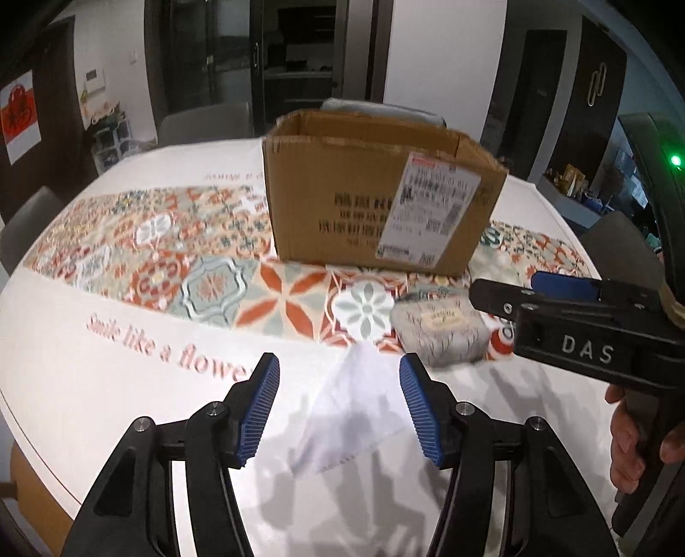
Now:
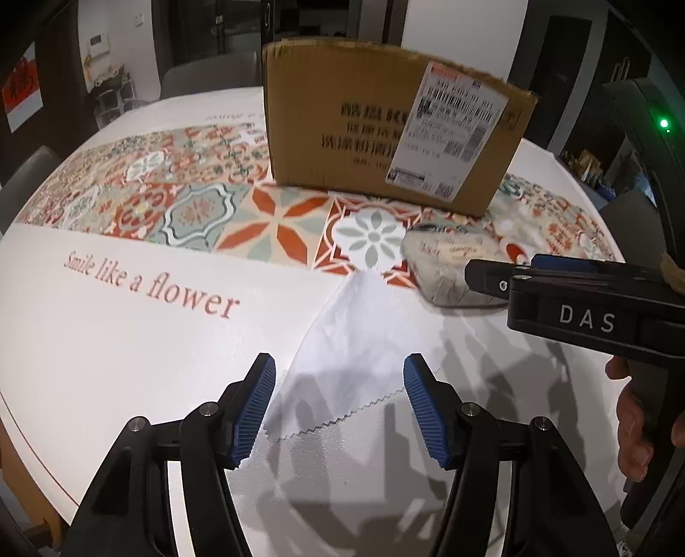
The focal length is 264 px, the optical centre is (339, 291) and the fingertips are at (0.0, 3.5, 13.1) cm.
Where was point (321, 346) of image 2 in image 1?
[328, 407]
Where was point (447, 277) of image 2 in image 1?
[426, 346]
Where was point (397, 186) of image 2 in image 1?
[385, 259]
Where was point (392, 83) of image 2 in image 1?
[378, 175]
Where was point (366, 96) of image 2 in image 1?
[355, 187]
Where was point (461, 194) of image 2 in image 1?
[442, 260]
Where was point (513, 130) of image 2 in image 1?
[486, 203]
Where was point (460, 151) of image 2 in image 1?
[439, 227]
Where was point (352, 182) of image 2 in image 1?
[346, 257]
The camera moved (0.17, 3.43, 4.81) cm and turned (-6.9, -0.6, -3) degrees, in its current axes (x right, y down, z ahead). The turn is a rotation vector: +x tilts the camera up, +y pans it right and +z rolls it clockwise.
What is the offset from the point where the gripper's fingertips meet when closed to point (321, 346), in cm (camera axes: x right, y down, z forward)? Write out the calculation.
Same point in image 1: (328, 407)
Lens distortion: too large to triangulate
Depth ≈ 16.8 cm
Right of the camera = (x − centre x) × depth / focal length = (321 − 339) × 16.8 / 264 = -1.1 cm
Down from the camera = (y − centre y) × depth / focal length = (346 − 291) × 16.8 / 264 = 3.5 cm
From the fingertips = (right, down, depth) − fingertips = (-1.1, 3.5, 16.8) − (0.0, 3.5, 13.1) = (-1.1, 0.0, 3.7) cm
Between the fingers? no
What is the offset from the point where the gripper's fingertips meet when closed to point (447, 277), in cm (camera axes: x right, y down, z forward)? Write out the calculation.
Same point in image 1: (426, 346)
Lens distortion: too large to triangulate
Depth ≈ 17.0 cm
Right of the camera ≈ 7.4 cm
Down from the camera ≈ -0.9 cm
From the fingertips = (right, down, depth) − fingertips = (7.4, -0.9, 17.0) − (0.0, 3.5, 13.1) = (7.4, -4.4, 3.9) cm
Between the fingers? no
